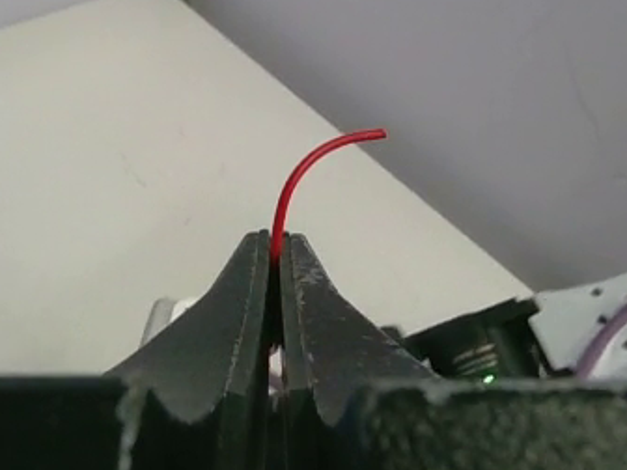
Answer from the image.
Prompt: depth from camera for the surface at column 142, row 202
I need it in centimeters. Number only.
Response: 78.2

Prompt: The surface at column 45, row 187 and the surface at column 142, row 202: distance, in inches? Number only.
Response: 4.0

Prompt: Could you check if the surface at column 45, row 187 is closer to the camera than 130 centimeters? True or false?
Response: true

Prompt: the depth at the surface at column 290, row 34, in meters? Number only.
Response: 1.021

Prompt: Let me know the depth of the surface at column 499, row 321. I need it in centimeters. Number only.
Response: 44.4

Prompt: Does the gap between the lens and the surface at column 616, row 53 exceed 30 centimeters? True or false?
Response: true

